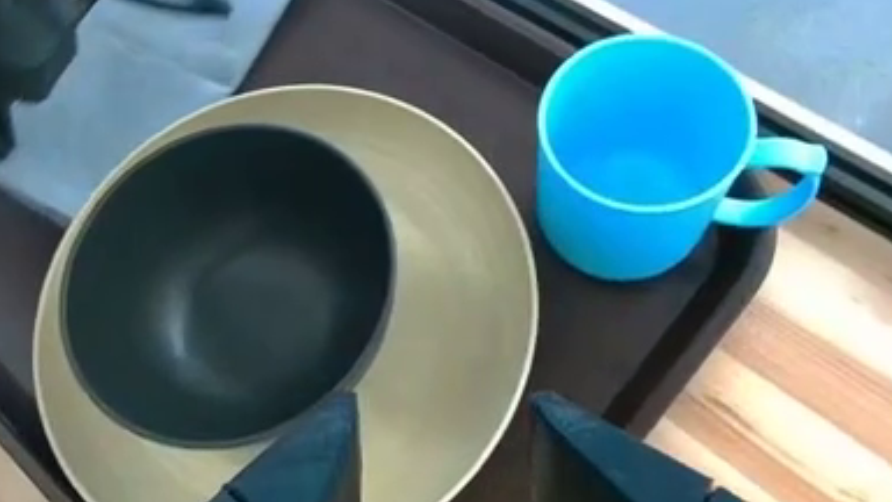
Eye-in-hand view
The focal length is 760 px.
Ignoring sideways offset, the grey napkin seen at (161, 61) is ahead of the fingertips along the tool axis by thirty-nine centimetres.
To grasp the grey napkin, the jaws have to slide left.
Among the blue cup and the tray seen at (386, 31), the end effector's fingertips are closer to the blue cup.
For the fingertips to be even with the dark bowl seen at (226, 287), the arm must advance twenty-six centimetres.
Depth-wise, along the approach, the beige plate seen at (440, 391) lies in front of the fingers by twenty-three centimetres.
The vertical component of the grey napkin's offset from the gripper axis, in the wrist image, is three centimetres up.
